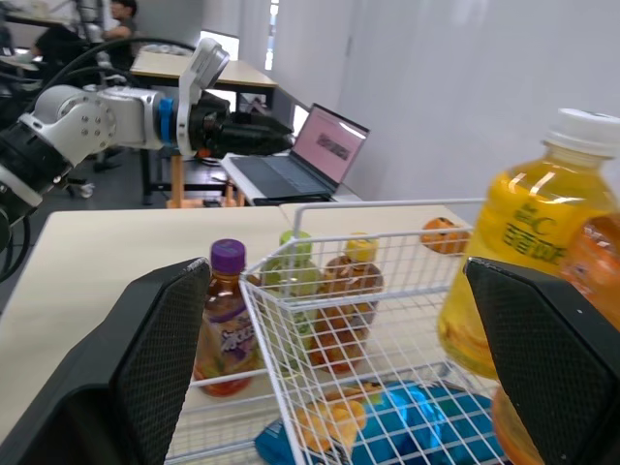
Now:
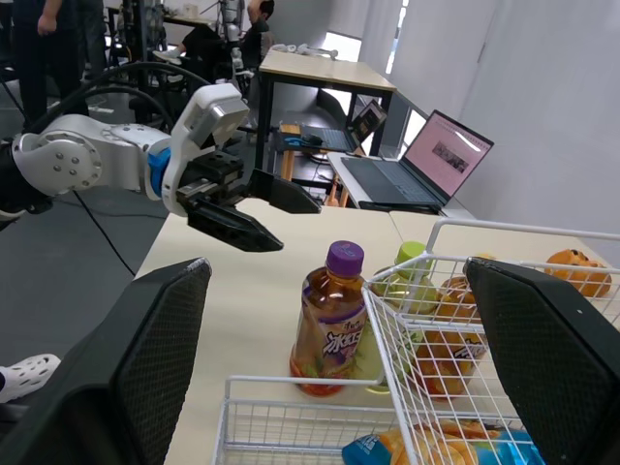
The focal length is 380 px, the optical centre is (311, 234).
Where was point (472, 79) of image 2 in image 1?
[344, 72]
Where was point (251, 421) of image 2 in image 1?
hidden
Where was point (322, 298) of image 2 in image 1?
[211, 299]
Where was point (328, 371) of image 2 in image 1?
[230, 369]
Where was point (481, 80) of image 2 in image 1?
[353, 73]
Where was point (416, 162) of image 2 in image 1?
[303, 154]
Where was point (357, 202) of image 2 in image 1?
[252, 200]
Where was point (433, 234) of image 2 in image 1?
[296, 220]
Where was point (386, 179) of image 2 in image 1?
[276, 174]
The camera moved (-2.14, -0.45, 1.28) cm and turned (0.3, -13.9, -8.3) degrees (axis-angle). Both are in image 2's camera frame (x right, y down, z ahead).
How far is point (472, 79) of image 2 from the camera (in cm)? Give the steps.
Same point in image 1: (344, 72)
Lens distortion: small
With the camera's turn undone = (344, 72) rotated by (-0.3, 13.9, 8.3) degrees = (465, 78)
Disparity in x = 465 − 472 = -7 px, too small to triangulate
Depth by eye ≈ 137.9 cm
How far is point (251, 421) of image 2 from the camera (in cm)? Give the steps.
Same point in image 1: hidden, so can't triangulate
Depth by eye ≈ 33.0 cm
